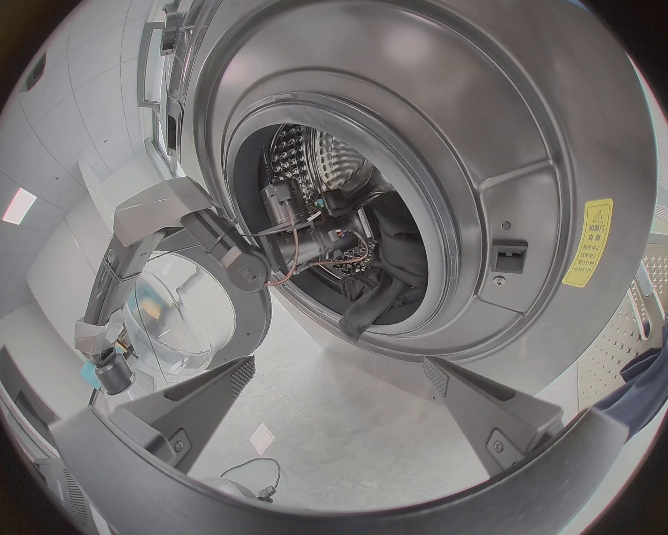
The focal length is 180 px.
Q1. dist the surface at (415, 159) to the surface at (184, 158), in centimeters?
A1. 39.2

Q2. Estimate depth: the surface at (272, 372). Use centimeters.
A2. 65.5

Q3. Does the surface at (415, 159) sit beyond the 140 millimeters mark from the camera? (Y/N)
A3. N

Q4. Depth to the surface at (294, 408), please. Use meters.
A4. 0.498

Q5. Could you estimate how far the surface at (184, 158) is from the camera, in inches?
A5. 9.6

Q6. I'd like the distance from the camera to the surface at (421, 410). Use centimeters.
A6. 35.7

